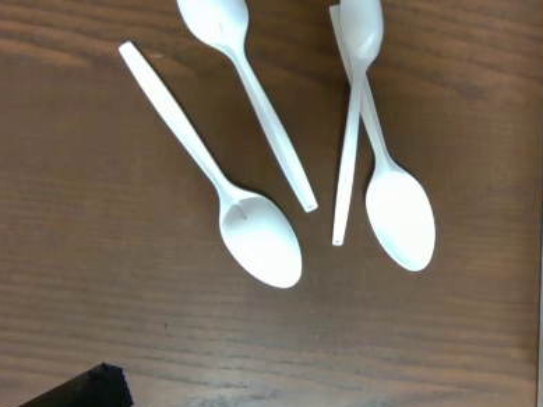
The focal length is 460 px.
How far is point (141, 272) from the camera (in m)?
0.256
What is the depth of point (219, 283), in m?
0.261
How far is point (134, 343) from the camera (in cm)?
25.4
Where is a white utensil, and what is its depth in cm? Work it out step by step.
Pixel: (256, 230)
Edge pixels: (129, 41), (291, 285)
Size in pixels = sqrt((291 - 129)^2 + (285 - 41)^2) = 293 px
True size: about 16.9 cm
Distance = focal length * true size / size in pixels = 460 * 16.9 / 293 = 26.5 cm
